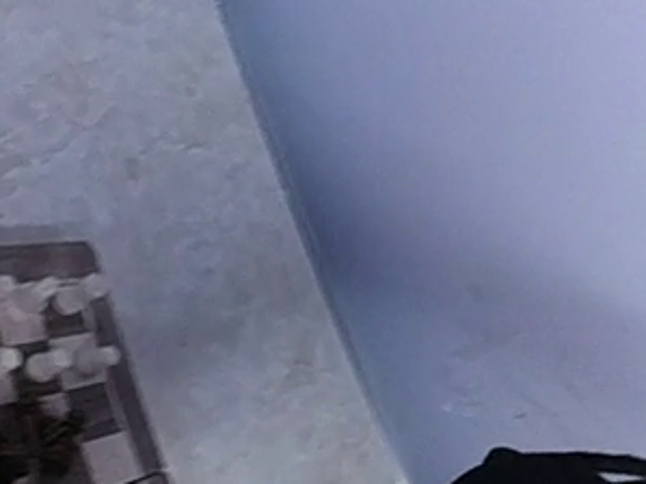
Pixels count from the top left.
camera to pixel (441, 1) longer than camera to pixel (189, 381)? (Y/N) Y
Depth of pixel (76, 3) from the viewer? 54.8 cm or so.
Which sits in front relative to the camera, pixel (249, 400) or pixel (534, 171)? Pixel (249, 400).
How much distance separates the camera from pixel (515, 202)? The camera is 66.1 cm from pixel (515, 202).
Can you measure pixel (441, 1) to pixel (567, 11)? I get 11.9 cm.
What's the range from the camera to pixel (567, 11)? Estimated at 61.3 cm.
